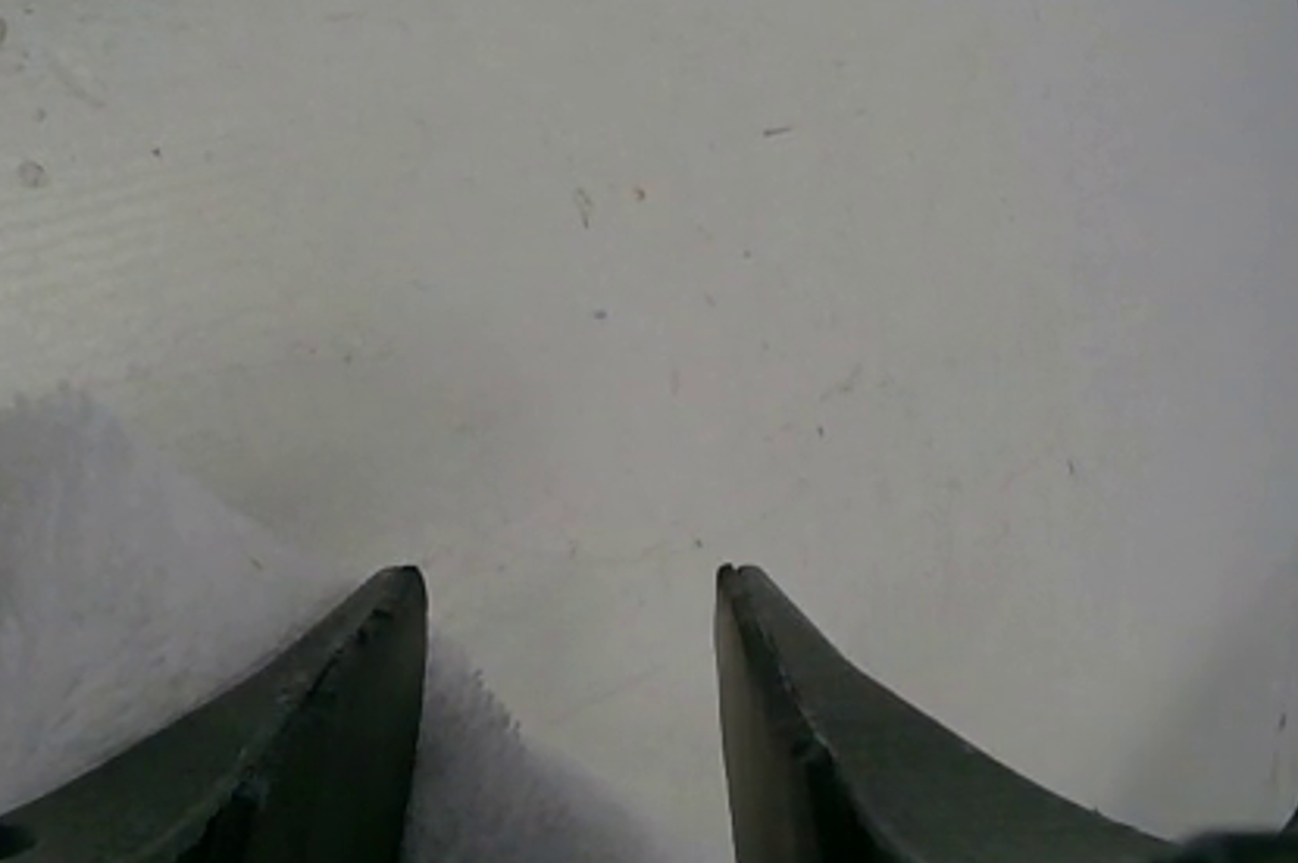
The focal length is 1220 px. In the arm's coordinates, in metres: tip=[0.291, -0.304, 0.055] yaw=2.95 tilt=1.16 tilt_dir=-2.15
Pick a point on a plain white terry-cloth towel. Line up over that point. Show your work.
Plain white terry-cloth towel: at (17, 605)
Where the gripper would land: (364, 591)
Gap right in the image: about -0.050 m
Gap up in the image: about -0.003 m
Image right, in the arm's axes = (cos(yaw), sin(yaw)) = (cos(2.95), sin(2.95)) = (-0.982, 0.190)
Image up, in the arm's axes = (-sin(yaw), cos(yaw)) = (-0.190, -0.982)
Move = gap right * image right + gap up * image up = -0.050 * (-0.982, 0.190) + (-0.003) * (-0.190, -0.982) = (0.050, -0.007) m
Target = tip + move = (0.291, -0.304) + (0.050, -0.007) = (0.341, -0.311) m
Distance to move = sqrt(0.050^2 + (-0.007)^2) = 0.050 m
Lined up to begin with (within 0.02 m)? 0.050 >= 0.02, so no
